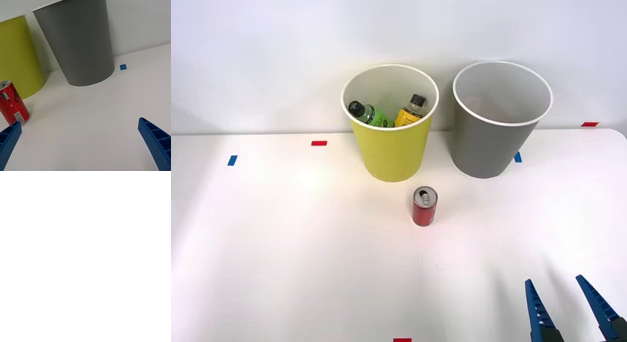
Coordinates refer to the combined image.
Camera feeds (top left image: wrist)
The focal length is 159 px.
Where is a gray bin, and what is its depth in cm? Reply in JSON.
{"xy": [78, 39], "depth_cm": 38.6}
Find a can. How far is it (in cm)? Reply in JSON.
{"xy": [9, 108], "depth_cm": 34.4}
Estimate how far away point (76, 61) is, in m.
0.42
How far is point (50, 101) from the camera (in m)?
0.44
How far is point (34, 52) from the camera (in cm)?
50.0
